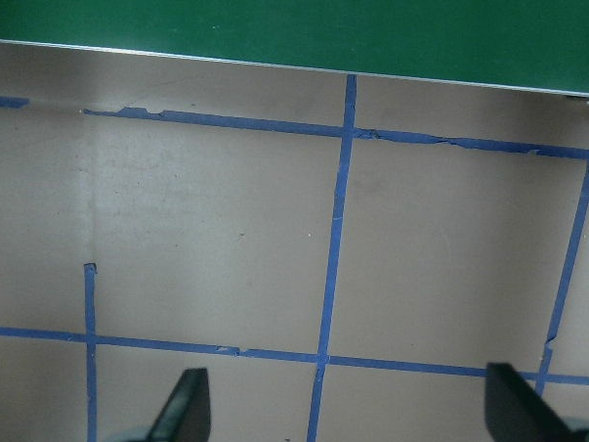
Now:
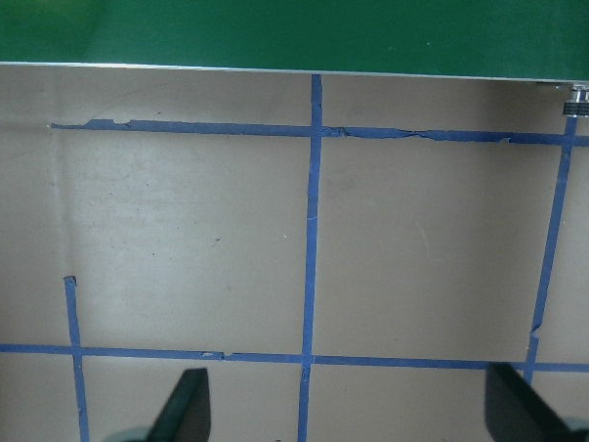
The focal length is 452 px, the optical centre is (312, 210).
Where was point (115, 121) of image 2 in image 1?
[148, 110]
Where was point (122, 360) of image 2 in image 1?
[136, 350]
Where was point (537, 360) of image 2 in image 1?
[550, 371]
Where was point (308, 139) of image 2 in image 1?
[339, 139]
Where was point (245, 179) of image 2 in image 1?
[274, 175]
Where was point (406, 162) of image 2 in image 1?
[435, 168]
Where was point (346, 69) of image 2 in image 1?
[389, 72]
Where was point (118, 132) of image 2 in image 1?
[151, 121]
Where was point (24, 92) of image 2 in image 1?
[59, 76]
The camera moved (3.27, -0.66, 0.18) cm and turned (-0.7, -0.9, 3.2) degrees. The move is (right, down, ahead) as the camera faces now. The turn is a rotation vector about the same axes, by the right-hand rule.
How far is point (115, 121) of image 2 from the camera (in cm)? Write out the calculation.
Match in image 1: (148, 110)
Lens distortion: small
Corrected for the turn = (148, 110) rotated by (0.7, 0.9, -3.2) degrees = (150, 114)
Disparity in x = 150 - 115 = 35 px
Pixels from centre = 150 - 312 = -162 px
Depth = (focal length · move right - pixels from centre · move ahead) / disparity = (452 · 3.27 - (-162) · 0.18) / 35 = (1478.04 - (-29.16)) / 35 = 1507.2 / 35 = 43.1 cm
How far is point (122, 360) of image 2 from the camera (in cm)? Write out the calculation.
Match in image 1: (136, 350)
Lens distortion: small
Corrected for the turn = (136, 350) rotated by (0.7, 0.9, -3.2) degrees = (153, 352)
Disparity in x = 153 - 122 = 31 px
Pixels from centre = 153 - 312 = -159 px
Depth = (focal length · move right - pixels from centre · move ahead) / disparity = (452 · 3.27 - (-159) · 0.18) / 31 = (1478.04 - (-28.62)) / 31 = 1506.66 / 31 = 48.6 cm
